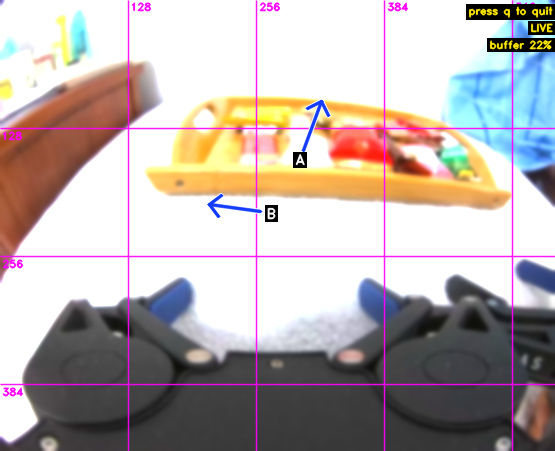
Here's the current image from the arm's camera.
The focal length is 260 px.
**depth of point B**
about 208 mm

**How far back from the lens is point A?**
about 391 mm

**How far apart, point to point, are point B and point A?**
about 286 mm

